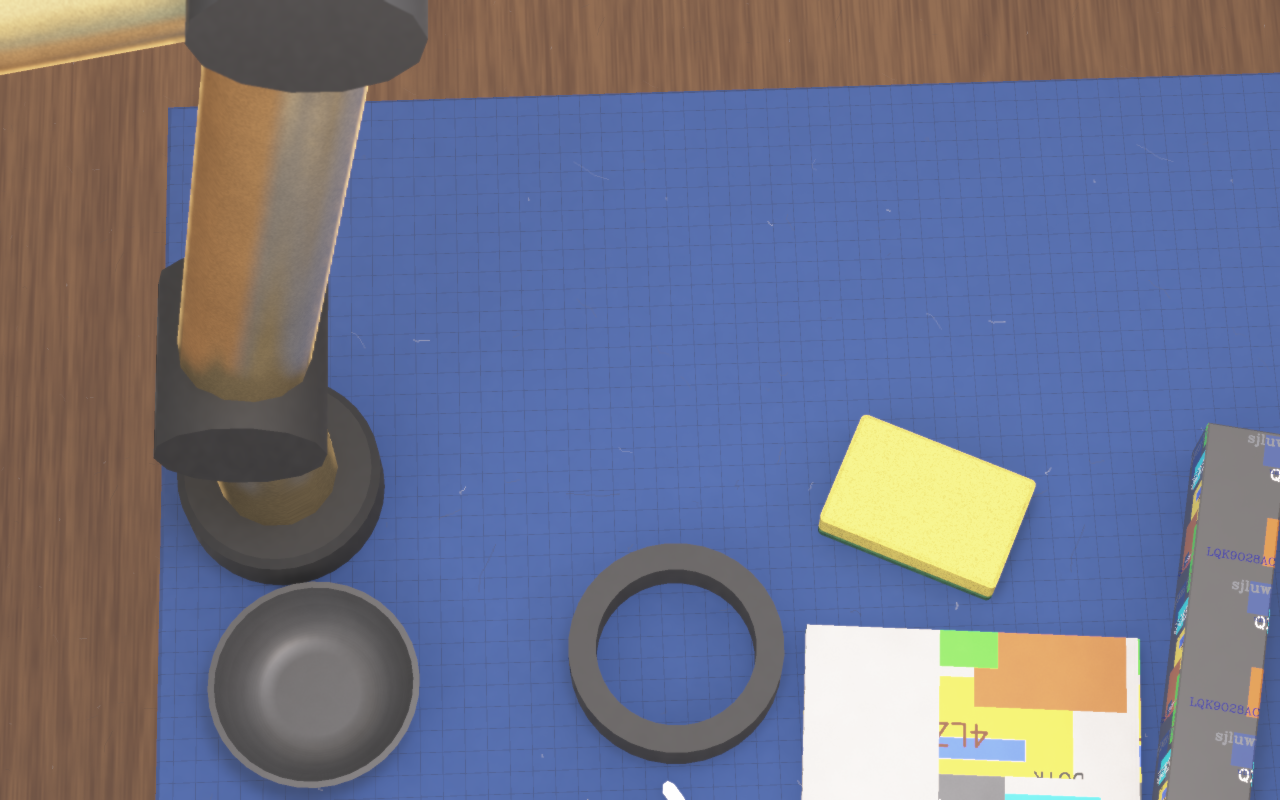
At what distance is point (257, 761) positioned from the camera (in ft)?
4.652

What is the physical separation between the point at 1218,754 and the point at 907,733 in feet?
0.476

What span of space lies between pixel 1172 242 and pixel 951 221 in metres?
0.111

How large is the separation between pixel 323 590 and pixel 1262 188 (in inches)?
20.27

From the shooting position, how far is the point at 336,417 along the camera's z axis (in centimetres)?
145.9

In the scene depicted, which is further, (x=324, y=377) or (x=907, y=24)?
(x=907, y=24)

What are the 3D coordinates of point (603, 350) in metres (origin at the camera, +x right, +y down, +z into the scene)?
(-0.018, -0.025, 1.508)

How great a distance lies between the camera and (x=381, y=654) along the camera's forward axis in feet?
4.744

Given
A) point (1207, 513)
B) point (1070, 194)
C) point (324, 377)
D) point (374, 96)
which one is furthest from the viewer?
point (374, 96)

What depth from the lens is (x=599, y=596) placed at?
144.1 cm

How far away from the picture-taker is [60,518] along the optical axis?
2.423m

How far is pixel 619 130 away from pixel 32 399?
1038 millimetres

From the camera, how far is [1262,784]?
4.709ft

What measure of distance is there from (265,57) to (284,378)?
336 mm

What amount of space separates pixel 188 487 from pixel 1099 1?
1.338m

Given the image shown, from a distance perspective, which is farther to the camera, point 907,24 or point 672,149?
point 907,24

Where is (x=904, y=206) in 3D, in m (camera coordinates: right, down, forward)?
(0.134, -0.098, 1.534)

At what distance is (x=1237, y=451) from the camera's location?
1.441 metres

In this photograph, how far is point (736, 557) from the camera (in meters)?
1.472

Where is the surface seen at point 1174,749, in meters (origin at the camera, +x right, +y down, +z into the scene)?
(0.245, 0.160, 1.393)

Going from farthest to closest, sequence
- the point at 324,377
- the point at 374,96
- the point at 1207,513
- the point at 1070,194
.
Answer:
1. the point at 374,96
2. the point at 1070,194
3. the point at 1207,513
4. the point at 324,377

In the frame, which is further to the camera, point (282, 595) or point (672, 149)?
point (672, 149)

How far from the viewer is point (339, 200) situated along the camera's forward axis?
1110mm
